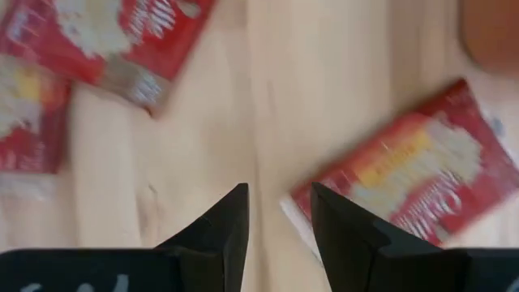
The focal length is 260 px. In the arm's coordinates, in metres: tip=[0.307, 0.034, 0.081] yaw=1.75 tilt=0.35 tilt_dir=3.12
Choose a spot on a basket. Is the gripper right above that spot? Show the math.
Basket: at (496, 34)
Spot straight below the gripper: (263, 170)
Error right in the image ≈ 0.157 m
Error up in the image ≈ 0.096 m
Image right, in the arm's axes = (cos(yaw), sin(yaw)) = (cos(1.75), sin(1.75)) = (-0.178, 0.984)
Image up, in the arm's axes = (-sin(yaw), cos(yaw)) = (-0.984, -0.178)
Move = error right × image right + error up × image up = 0.157 × (-0.178, 0.984) + 0.096 × (-0.984, -0.178) = (-0.122, 0.137) m
Target = tip + move = (0.307, 0.034) + (-0.122, 0.137) = (0.185, 0.171) m
Length of the move = √((-0.122)² + 0.137²) = 0.183 m
Lined up (within 0.02 m)? 0.183 ≥ 0.02, so no
